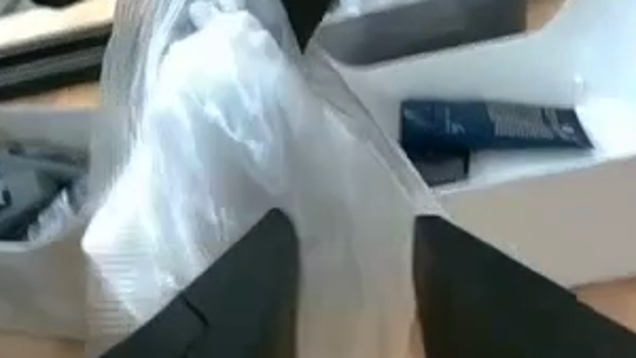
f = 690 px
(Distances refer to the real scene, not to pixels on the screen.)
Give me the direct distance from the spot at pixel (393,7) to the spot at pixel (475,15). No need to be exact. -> 5 cm
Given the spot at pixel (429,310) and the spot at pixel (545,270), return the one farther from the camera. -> the spot at pixel (545,270)
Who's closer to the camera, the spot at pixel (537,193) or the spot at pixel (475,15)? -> the spot at pixel (537,193)
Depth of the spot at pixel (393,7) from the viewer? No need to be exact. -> 38 cm
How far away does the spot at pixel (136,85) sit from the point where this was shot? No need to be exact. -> 11 cm
